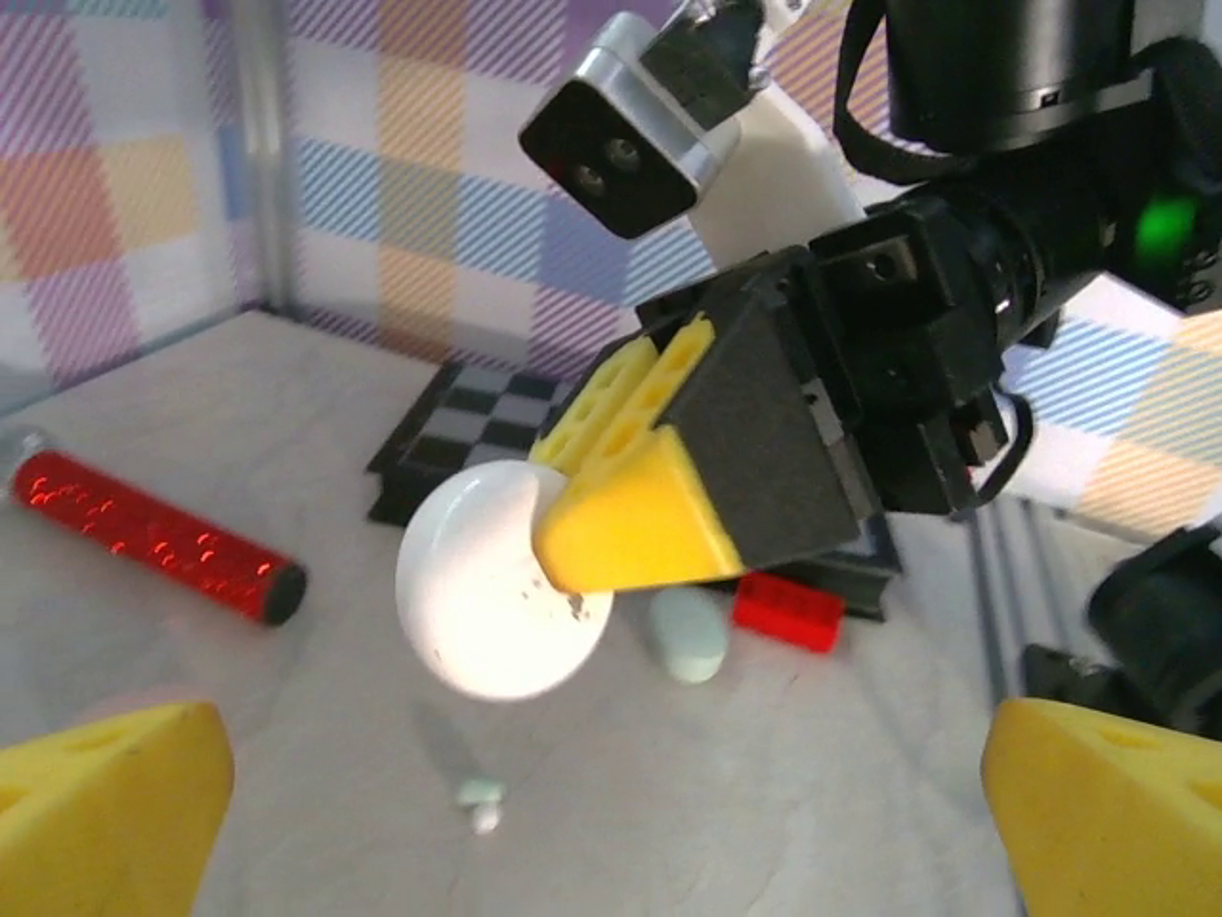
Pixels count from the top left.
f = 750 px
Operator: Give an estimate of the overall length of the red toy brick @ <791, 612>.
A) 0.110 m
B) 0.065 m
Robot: B
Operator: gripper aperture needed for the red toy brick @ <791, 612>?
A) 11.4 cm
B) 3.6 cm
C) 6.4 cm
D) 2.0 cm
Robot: B
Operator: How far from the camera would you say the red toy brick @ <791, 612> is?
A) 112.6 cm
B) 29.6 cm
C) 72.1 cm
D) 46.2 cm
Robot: D
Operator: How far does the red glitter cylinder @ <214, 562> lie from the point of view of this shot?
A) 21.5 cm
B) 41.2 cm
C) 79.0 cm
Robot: B
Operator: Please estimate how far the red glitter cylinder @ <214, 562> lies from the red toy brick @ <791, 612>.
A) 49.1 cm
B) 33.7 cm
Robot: B
